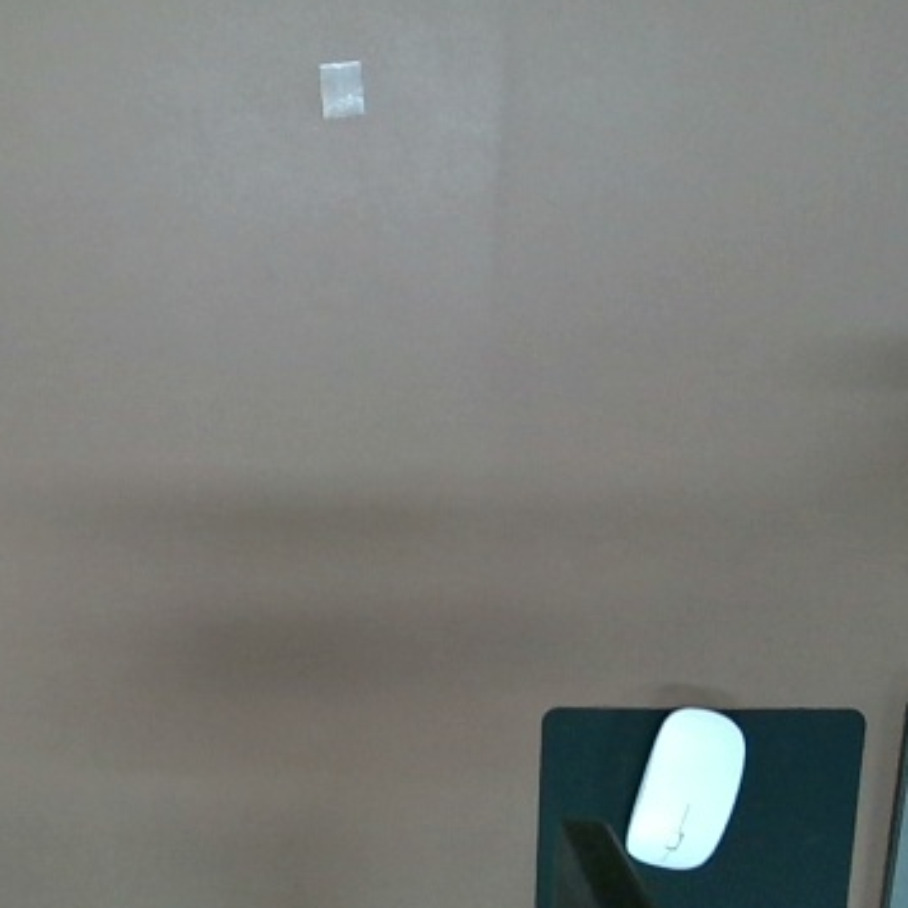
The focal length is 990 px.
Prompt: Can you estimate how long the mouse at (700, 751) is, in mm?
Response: 110mm

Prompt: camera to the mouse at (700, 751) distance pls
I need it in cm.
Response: 62.1cm

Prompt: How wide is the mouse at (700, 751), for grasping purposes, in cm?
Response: 5.9cm

